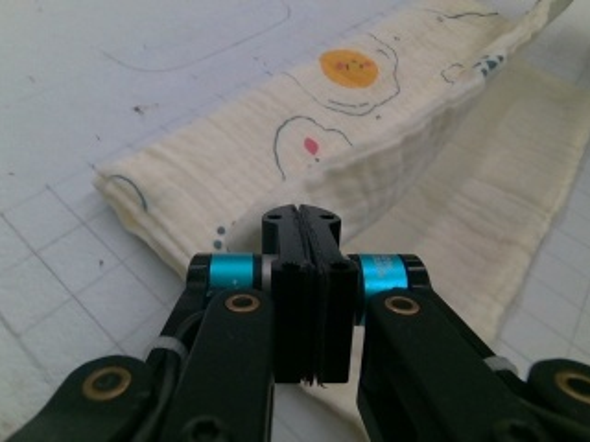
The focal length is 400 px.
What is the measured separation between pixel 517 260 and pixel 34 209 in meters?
0.204

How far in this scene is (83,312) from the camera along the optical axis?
0.417 ft

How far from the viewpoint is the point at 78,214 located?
149 millimetres

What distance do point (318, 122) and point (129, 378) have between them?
18.1cm

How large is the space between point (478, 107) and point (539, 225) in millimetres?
91

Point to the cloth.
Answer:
(382, 139)

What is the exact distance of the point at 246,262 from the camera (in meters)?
0.086

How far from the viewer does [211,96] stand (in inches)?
8.28

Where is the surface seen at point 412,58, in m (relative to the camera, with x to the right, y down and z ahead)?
(0.079, -0.112, 0.282)

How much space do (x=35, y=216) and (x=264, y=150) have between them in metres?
0.103

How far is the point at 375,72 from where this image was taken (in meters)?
0.260

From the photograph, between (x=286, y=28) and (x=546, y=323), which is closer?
(x=546, y=323)

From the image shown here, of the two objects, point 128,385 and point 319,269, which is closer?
point 128,385

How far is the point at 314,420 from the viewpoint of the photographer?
4.89 inches

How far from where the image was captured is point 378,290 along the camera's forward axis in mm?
83

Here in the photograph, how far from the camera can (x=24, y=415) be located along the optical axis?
0.106 metres

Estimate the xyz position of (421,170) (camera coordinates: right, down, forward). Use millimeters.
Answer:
(61, -25, 203)

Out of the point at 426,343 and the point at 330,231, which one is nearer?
the point at 426,343
